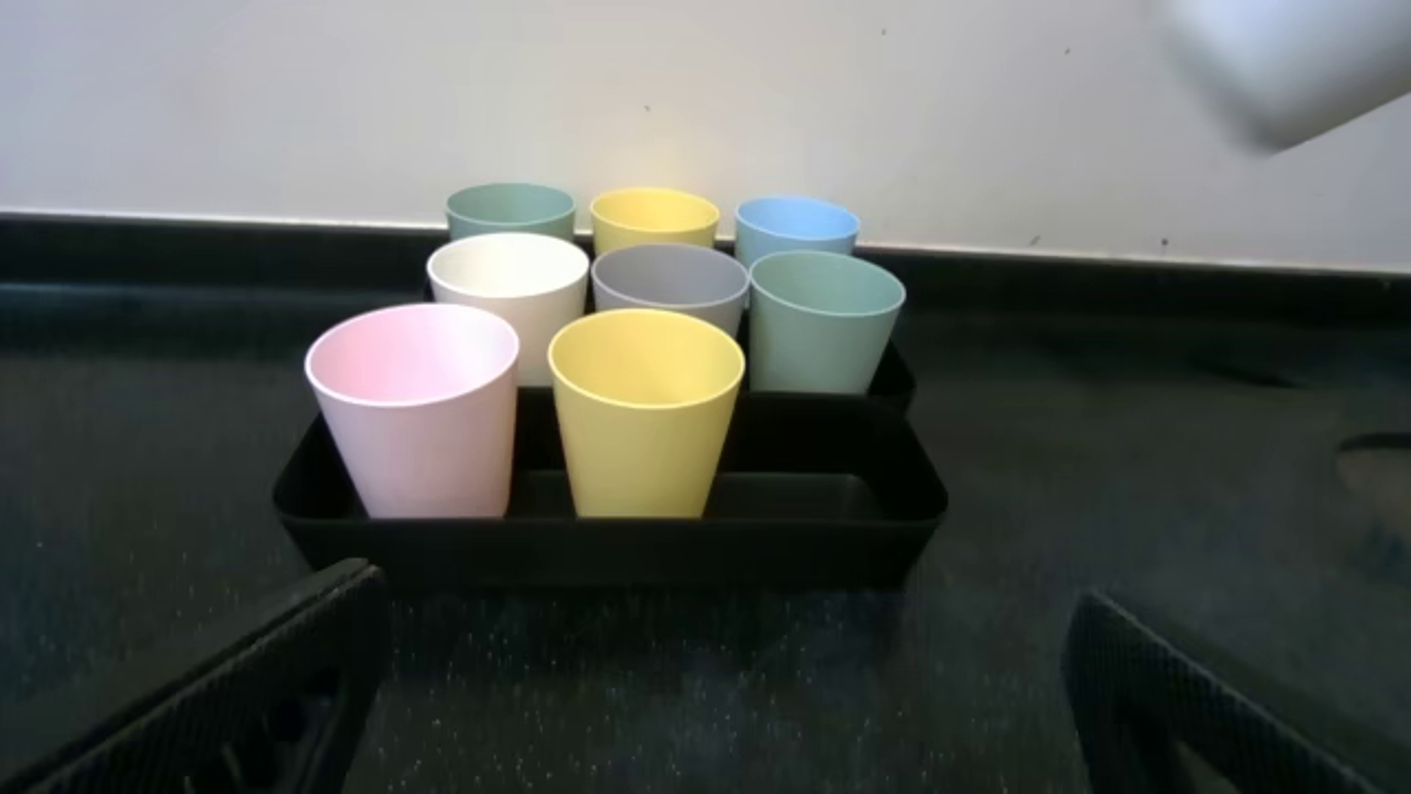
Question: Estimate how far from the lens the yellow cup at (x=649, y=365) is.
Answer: That's 30.6cm.

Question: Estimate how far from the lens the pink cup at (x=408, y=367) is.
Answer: That's 28.7cm.

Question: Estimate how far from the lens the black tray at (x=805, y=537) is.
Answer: That's 27.3cm.

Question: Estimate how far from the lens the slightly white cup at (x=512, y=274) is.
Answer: That's 36.3cm.

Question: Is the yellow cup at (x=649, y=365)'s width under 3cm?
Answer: No

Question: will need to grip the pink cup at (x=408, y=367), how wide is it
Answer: Probably around 6.5cm.

